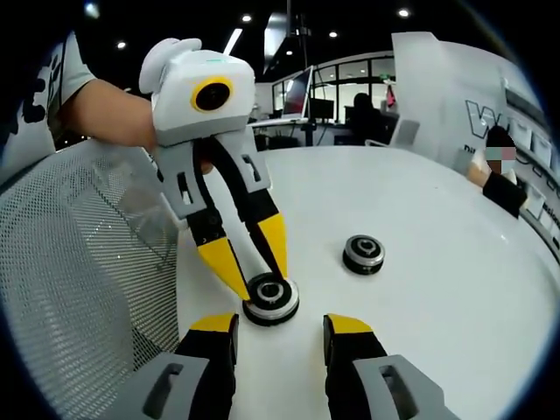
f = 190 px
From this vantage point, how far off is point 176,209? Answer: 11.1 cm
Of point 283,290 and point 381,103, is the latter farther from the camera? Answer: yes
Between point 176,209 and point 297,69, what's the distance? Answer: 497.5 cm
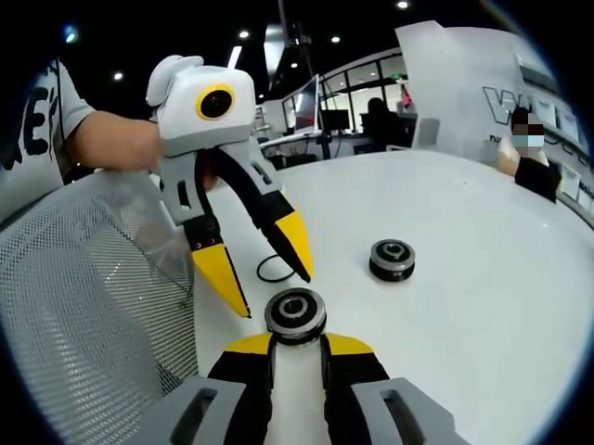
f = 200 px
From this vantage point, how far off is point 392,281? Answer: 15.1 cm
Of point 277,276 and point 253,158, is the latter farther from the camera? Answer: no
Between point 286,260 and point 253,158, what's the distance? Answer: 8.7 cm
